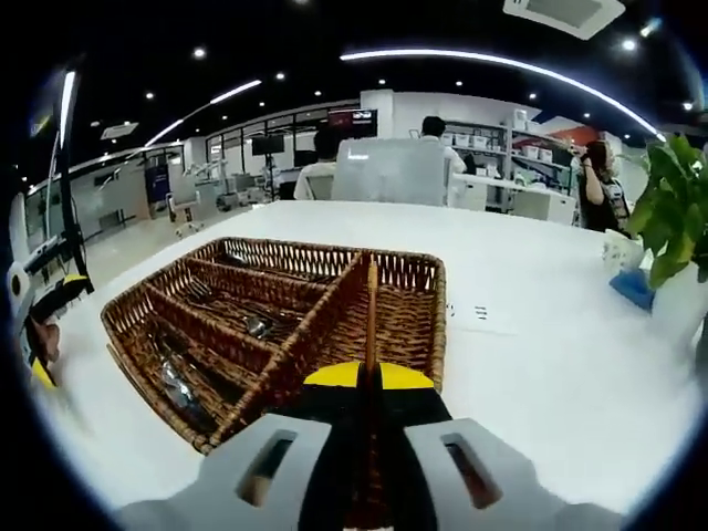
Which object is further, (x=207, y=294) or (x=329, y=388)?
(x=207, y=294)

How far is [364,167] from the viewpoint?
0.911 meters

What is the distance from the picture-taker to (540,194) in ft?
6.454

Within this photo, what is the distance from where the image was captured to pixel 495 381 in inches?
6.27

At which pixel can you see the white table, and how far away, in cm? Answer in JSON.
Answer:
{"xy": [531, 365], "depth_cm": 16.6}

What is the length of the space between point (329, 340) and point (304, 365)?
1.71 inches

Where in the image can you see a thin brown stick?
(372, 315)

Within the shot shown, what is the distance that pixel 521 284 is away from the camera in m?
0.309

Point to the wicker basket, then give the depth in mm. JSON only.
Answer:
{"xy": [277, 332], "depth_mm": 206}

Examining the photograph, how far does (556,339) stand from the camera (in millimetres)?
190

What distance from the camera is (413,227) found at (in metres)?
0.578

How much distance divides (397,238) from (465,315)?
0.272 meters

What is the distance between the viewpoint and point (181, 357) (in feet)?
0.532

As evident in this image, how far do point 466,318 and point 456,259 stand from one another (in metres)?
0.177

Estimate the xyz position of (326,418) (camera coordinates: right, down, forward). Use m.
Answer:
(-0.013, 0.054, 0.064)

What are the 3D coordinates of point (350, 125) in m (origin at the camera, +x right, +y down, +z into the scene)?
(-0.197, -1.636, 2.531)

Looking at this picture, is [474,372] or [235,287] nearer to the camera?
[474,372]

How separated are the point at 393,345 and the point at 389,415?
133 mm

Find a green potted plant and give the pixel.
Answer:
[675, 221]

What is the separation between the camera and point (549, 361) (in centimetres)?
16.5

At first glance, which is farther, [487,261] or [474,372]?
[487,261]
